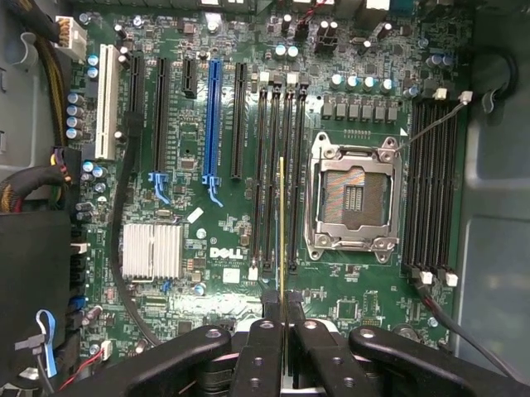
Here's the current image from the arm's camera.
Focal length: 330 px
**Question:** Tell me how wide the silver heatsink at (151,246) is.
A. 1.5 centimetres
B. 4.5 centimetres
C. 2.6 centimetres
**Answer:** B

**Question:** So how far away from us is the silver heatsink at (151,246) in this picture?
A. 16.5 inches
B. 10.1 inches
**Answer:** B

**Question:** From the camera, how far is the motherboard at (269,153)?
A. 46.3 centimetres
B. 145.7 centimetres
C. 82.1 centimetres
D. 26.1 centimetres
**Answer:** D

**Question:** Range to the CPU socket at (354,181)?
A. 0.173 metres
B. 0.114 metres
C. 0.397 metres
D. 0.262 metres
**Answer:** D

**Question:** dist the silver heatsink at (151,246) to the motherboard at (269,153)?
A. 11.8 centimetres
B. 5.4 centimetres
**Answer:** A

